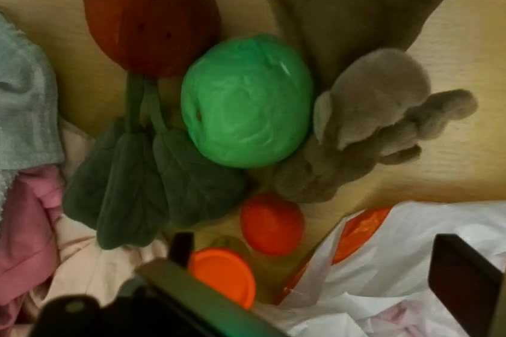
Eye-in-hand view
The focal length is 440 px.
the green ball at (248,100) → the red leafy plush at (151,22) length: 75 millimeters.
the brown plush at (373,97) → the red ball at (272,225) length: 110 millimeters.
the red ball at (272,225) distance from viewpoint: 298 millimeters.
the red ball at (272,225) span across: 48 millimeters.
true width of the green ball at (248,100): 79 millimeters.
